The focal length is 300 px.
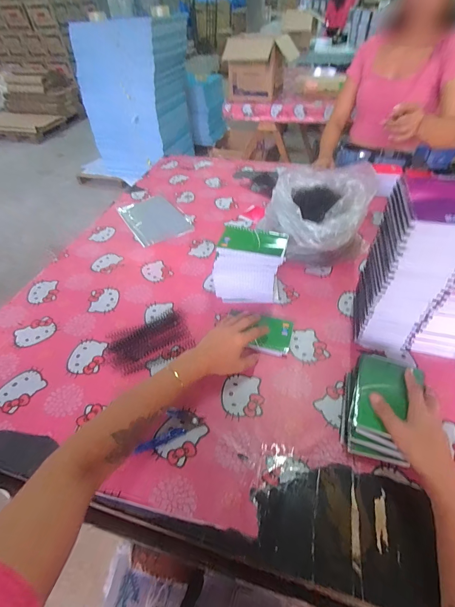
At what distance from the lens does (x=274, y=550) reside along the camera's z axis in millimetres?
380

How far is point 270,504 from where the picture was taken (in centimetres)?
41.5

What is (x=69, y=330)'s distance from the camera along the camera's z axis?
652mm

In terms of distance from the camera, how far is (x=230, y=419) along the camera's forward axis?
497mm

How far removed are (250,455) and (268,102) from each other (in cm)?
220.4

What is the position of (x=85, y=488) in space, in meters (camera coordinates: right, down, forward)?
(-0.158, 0.206, 0.329)

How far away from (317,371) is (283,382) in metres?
0.070

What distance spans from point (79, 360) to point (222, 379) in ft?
0.953

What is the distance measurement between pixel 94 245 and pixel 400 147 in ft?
3.688

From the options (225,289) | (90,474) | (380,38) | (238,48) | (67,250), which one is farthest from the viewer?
(238,48)

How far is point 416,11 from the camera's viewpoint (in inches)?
36.19

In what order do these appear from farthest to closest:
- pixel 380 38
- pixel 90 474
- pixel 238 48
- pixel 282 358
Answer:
1. pixel 238 48
2. pixel 380 38
3. pixel 282 358
4. pixel 90 474

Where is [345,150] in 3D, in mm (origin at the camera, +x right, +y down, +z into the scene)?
(480, -619, 1198)

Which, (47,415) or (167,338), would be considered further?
(167,338)

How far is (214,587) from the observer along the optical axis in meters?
0.476

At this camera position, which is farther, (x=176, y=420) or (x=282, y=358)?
(x=282, y=358)

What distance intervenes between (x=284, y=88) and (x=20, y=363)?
8.122 feet

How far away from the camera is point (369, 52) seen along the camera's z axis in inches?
42.73

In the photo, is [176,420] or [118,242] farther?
[118,242]

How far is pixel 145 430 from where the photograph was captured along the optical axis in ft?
1.341

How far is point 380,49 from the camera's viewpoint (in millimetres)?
1024

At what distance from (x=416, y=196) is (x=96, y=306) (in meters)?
0.660

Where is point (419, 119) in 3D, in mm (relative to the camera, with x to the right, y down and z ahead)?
(483, -461, 742)
